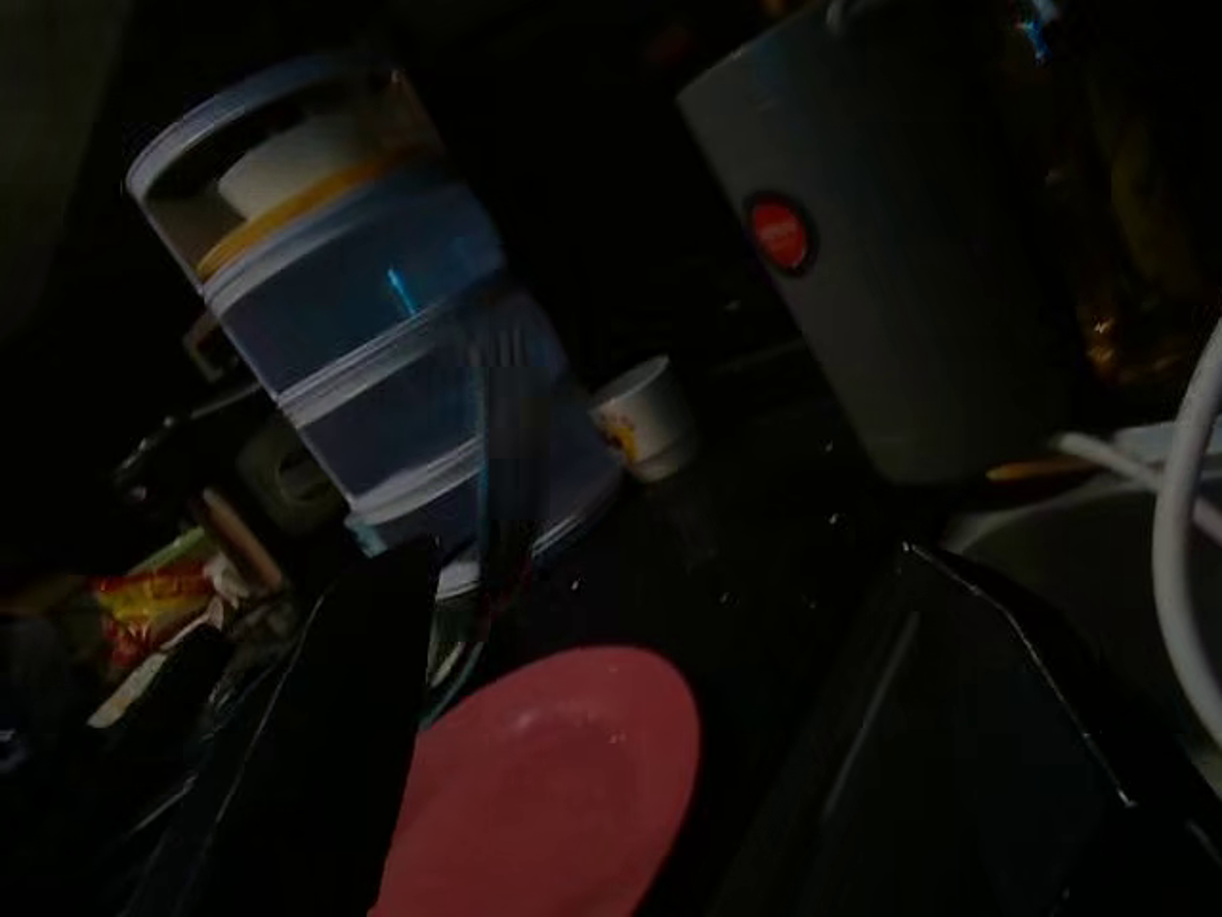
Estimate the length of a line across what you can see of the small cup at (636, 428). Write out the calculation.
Real span ≈ 7.0 cm
Edge pixels: (609, 442), (686, 404)
Apparent span = √((686 - 609)² + (442 - 404)²) = 86 px
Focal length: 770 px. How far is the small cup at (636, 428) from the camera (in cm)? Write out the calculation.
Distance from the camera = focal length · real span / apparent span = 770 · 7.0 / 86 = 62.7 cm
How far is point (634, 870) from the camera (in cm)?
27.1
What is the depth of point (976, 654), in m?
0.086
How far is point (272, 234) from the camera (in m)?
0.563
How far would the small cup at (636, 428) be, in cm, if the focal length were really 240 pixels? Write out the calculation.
Distance from the camera = focal length · real span / apparent span = 240 · 7.0 / 86 = 19.5 cm
